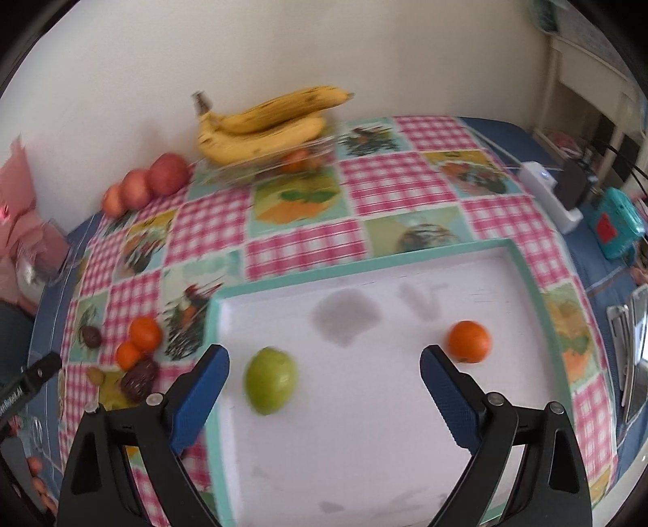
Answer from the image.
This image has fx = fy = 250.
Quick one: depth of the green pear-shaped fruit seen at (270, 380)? 15.9 cm
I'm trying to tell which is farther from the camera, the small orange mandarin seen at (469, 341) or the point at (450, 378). The small orange mandarin seen at (469, 341)
